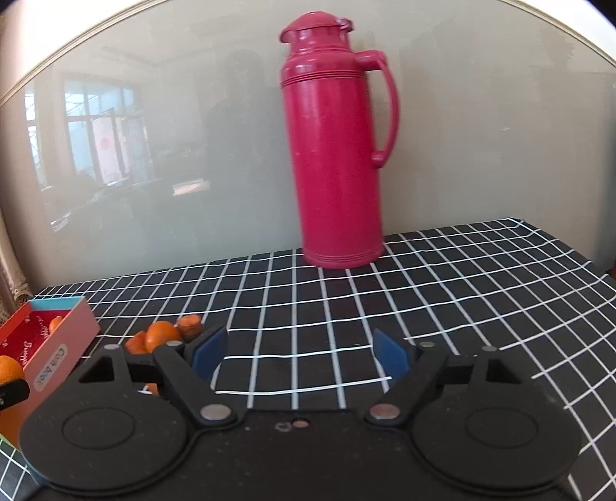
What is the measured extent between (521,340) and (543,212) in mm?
488

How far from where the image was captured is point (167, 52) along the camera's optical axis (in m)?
0.358

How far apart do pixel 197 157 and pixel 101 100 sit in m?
0.250

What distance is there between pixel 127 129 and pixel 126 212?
160 millimetres

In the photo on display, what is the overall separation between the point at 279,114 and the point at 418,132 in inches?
9.46

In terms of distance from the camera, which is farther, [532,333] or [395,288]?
[395,288]

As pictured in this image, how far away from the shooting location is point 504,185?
47.0 cm

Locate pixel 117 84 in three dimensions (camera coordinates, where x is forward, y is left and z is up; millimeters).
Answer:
(371, 341, 327)

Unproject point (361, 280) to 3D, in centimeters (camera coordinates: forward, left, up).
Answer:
(36.6, -7.7, -2.4)

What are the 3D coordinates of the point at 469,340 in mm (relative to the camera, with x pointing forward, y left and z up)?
(237, -162, -75)

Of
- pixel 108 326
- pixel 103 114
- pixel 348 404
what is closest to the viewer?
pixel 348 404

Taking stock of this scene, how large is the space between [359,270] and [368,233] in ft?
0.173

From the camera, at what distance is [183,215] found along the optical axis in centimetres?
48.6

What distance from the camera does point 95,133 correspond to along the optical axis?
40.5 cm

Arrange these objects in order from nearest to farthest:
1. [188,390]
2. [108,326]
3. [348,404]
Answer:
[188,390], [348,404], [108,326]

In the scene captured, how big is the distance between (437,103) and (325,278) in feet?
1.210

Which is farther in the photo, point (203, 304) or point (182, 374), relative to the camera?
point (203, 304)

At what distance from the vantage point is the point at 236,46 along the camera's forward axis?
36.6 cm

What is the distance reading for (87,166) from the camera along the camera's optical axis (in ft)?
1.412

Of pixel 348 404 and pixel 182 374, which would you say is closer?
pixel 182 374

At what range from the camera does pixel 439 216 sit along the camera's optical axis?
498 mm

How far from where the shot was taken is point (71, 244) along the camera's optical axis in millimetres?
494

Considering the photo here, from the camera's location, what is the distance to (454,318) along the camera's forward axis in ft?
0.885
